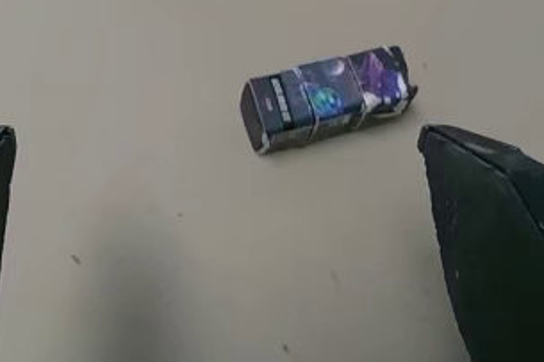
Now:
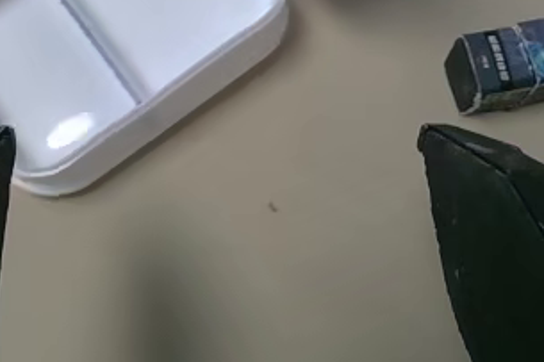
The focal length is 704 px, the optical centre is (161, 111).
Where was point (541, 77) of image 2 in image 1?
[319, 116]
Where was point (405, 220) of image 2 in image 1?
[203, 259]
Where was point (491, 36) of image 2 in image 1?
[273, 80]
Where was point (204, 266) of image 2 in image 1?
[8, 321]
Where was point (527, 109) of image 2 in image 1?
[312, 146]
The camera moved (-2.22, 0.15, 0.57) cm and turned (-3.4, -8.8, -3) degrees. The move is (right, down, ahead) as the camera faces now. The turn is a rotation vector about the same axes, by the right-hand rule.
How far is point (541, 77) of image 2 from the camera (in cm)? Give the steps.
In image 1: (319, 116)
Lens distortion: small
Without the rotation = (319, 116) rotated by (3.4, 8.8, 3) degrees = (438, 85)
Parallax in x = 438 - 541 = -103 px
Pixels from centre = 438 - 161 = 277 px
Depth = (focal length * move right - pixels from centre * move ahead) / parallax = (704 * (-2.22) - 277 * 0.57) / (-103) = (-1562.88 - 157.89) / (-103) = -1720.77 / (-103) = 16.7 cm
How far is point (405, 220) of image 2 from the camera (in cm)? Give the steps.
In image 1: (203, 259)
Lens distortion: small
Without the rotation = (203, 259) rotated by (3.4, 8.8, 3) degrees = (305, 223)
Parallax in x = 305 - 405 = -100 px
Pixels from centre = 305 - 161 = 144 px
Depth = (focal length * move right - pixels from centre * move ahead) / parallax = (704 * (-2.22) - 144 * 0.57) / (-100) = (-1562.88 - 82.08) / (-100) = -1644.96 / (-100) = 16.4 cm
